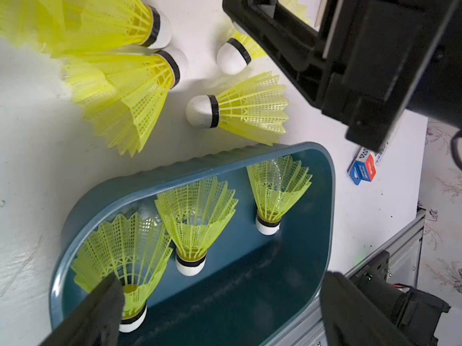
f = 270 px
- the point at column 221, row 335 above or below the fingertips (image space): below
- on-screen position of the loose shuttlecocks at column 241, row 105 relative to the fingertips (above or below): above
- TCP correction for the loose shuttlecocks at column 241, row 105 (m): right: 0.012, up: 0.008
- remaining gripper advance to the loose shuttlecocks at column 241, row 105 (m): 0.146
